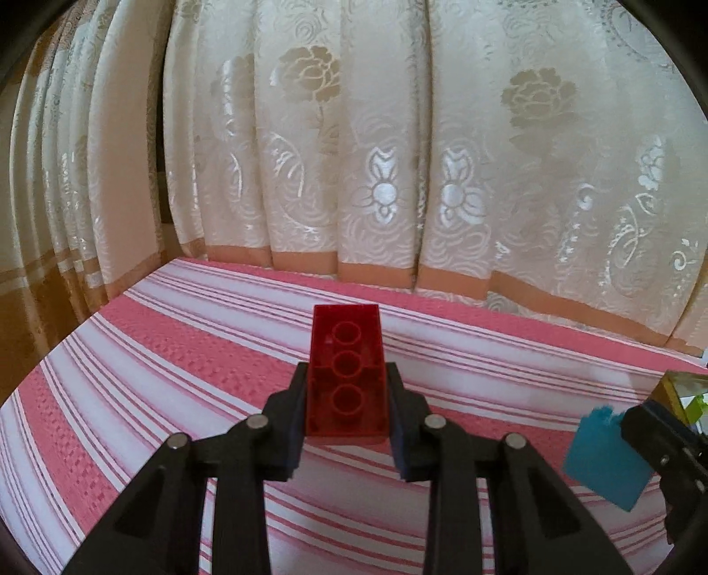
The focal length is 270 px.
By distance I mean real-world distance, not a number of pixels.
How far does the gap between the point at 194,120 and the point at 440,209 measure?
1.101 ft

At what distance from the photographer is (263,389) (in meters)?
0.195

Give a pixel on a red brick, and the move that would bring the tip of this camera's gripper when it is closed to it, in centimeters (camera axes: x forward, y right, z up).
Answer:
(346, 376), offset (-2.6, 0.0, 0.5)

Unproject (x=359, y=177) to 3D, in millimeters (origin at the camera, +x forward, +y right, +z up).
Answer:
(260, 14, 130)

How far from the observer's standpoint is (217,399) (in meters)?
0.180

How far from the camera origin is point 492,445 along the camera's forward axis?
6.8cm

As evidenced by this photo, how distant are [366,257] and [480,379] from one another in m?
0.186

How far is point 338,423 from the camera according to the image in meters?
0.095

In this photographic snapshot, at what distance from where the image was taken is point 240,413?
0.173 meters

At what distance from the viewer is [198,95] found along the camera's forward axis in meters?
0.238

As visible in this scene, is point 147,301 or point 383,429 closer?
point 383,429

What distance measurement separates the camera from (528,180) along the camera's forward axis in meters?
0.229

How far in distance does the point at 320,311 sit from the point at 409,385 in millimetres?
117

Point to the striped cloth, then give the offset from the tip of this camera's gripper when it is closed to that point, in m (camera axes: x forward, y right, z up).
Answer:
(177, 354), offset (0.085, -0.158, -0.014)

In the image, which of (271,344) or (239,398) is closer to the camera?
(239,398)

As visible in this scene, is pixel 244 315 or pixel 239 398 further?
pixel 244 315

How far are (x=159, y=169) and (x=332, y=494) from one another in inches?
20.36

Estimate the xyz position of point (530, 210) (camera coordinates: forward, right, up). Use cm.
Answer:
(24.3, 20.9, 10.5)

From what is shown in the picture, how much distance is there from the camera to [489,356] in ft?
0.769
